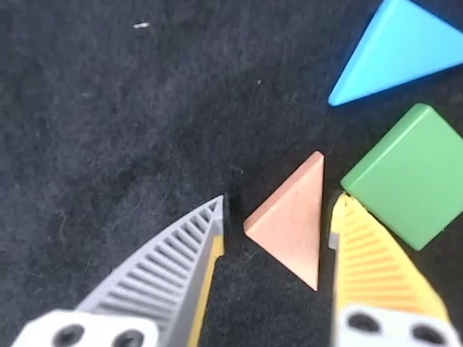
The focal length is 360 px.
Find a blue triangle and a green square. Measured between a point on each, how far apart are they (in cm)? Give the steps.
Blue triangle: at (407, 45), depth ≈ 10.8 cm
Green square: at (421, 176), depth ≈ 11.6 cm
Gap in the image plane ≈ 4.0 cm
Depth gap = 11.6 - 10.8 = 0.8 cm
Total distance = √(gap in the image plane² + depth gap²) = √(4.0² + 0.8²) = 4.1 cm
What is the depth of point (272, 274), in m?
0.13
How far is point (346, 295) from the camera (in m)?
0.08
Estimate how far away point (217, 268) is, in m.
0.13
